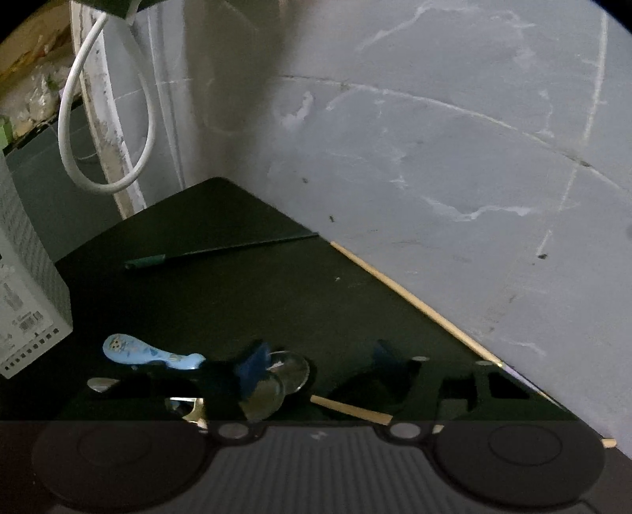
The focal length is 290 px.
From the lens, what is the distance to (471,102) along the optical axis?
11.3 centimetres

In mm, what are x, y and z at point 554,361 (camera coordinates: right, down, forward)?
(151, 57, 137)

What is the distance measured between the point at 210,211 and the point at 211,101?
14.1 centimetres

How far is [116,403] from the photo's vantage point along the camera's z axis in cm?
5.6

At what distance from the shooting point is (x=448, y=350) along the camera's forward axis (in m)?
0.182

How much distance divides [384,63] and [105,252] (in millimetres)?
317

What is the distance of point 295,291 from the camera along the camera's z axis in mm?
224

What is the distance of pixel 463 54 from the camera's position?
0.325ft

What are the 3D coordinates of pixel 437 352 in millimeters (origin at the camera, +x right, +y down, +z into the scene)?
(79, 54, 182)

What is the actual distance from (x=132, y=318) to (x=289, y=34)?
25.3cm

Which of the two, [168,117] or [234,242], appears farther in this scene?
[168,117]

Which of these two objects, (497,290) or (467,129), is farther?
(497,290)

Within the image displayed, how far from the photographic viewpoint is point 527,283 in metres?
0.136

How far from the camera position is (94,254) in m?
0.260

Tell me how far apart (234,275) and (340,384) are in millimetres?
126

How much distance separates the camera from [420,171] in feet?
0.521

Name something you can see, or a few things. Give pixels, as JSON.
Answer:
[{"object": "round steel spoon bowl", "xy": [290, 372]}]

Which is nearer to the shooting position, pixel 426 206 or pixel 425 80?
pixel 425 80
